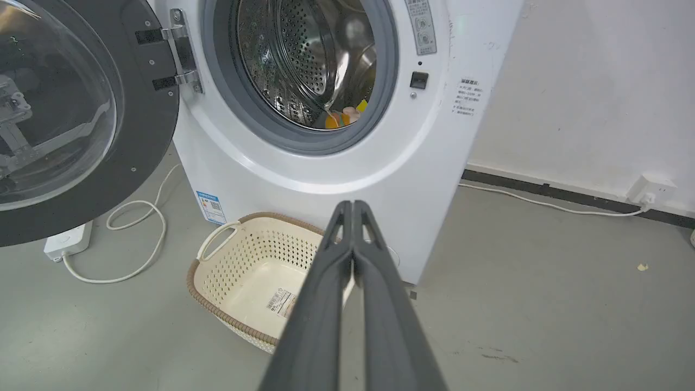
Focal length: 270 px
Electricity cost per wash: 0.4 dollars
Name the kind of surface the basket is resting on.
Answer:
A smooth grey floor
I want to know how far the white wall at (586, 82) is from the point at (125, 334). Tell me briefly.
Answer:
Best guess: 51.2 inches.
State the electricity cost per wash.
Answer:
0.4 dollars
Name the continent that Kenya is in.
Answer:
Africa
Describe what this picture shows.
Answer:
A gripper points toward an open white front-loading washing machine with a few orange and yellow items inside and a cream basket on the floor in front of it.
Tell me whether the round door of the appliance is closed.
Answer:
No, the round door is swung open.
